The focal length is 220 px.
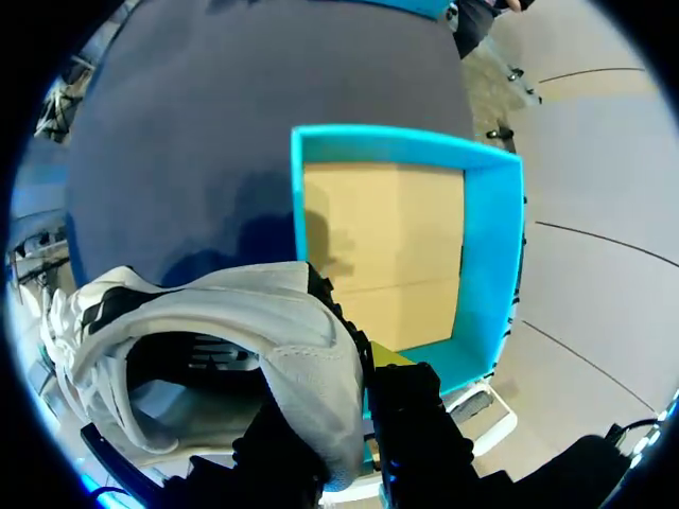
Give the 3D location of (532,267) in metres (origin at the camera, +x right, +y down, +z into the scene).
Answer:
(1.357, 0.054, 1.313)

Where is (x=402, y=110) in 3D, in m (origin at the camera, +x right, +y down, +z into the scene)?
(0.081, -0.252, 0.309)

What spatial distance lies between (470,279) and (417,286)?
105mm

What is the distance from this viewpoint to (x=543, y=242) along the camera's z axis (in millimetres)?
1163

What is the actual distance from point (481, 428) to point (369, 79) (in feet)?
7.595

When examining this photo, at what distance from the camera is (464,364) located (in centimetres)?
35.4

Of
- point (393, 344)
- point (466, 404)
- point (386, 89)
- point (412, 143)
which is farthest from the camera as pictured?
point (466, 404)

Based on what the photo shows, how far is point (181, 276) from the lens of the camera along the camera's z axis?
0.962 feet

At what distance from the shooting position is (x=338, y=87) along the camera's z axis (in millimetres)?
278

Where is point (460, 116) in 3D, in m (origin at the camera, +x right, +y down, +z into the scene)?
(0.207, -0.281, 0.332)

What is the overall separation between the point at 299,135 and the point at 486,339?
0.415 m

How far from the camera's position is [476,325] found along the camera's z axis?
14.35 inches

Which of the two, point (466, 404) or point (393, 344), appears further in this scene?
point (466, 404)

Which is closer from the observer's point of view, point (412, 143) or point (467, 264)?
point (412, 143)

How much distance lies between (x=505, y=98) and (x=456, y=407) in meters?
2.359

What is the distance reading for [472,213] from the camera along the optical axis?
0.354 m

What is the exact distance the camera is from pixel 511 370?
1.491 metres

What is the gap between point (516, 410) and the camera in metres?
1.315

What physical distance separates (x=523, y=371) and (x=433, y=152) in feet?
6.833

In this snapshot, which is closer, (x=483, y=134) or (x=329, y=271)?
(x=329, y=271)

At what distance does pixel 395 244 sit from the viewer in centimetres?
36.1

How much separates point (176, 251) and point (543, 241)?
6.109ft

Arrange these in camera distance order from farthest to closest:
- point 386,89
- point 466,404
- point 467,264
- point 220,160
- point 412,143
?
1. point 466,404
2. point 467,264
3. point 386,89
4. point 220,160
5. point 412,143
